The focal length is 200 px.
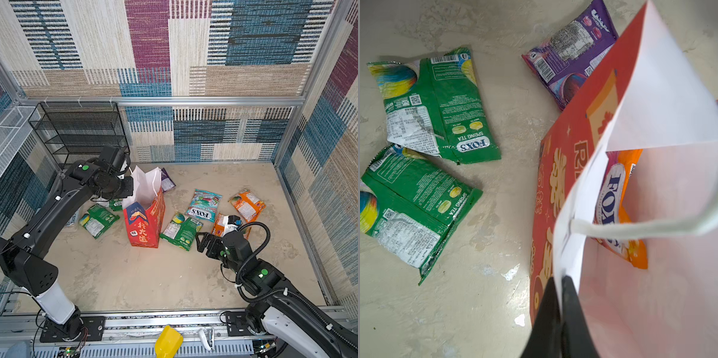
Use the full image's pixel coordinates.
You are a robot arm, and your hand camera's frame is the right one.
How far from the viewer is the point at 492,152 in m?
0.309

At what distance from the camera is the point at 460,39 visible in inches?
12.81

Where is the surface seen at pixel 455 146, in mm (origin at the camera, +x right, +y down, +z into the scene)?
(-115, -43, 294)

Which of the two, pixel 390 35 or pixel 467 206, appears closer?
pixel 467 206

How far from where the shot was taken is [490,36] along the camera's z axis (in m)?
0.326

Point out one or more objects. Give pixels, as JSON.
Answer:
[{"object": "orange snack pouch", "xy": [617, 200]}]

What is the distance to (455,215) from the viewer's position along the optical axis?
29.8cm

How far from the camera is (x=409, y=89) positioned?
11.24 inches

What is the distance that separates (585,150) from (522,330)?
1.125 feet

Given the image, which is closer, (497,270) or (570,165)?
(570,165)

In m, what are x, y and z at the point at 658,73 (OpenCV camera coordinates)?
(0.040, -0.032, 0.061)

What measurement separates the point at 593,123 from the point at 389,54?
1.240ft

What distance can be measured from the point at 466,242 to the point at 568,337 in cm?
29.2

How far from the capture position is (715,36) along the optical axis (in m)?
0.339

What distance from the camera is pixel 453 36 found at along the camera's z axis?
1.066 feet

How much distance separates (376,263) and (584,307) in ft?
0.995

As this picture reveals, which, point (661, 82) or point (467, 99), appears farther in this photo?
point (467, 99)

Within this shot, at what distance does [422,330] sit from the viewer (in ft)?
1.067
